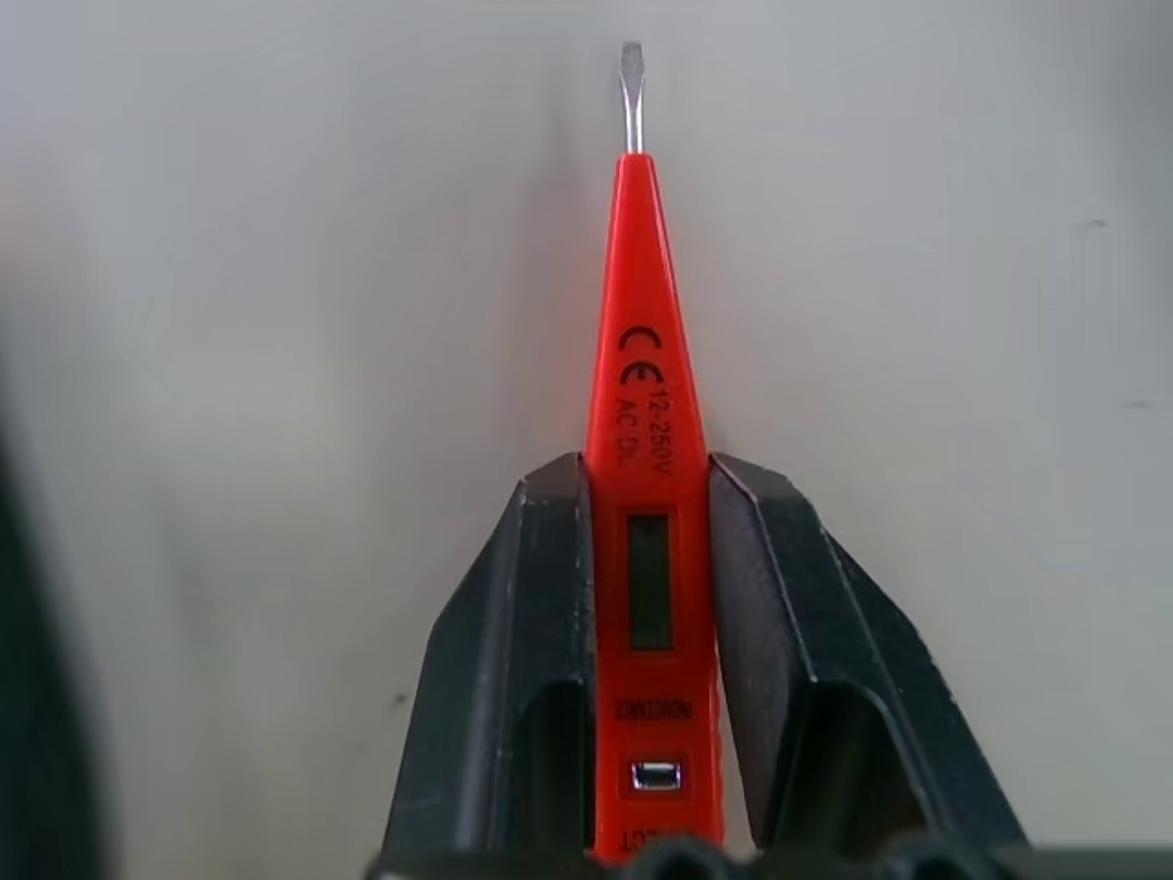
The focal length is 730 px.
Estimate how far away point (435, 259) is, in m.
0.10
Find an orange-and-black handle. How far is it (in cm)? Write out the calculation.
Location: (657, 743)
Edges: (585, 453), (704, 450)
Apparent size = sqrt((704 - 585)^2 + (453 - 450)^2) = 119 px
True size: about 1.5 cm
Distance = focal length * true size / apparent size = 730 * 1.5 / 119 = 9.2 cm
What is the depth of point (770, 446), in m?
0.10
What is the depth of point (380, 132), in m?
0.10
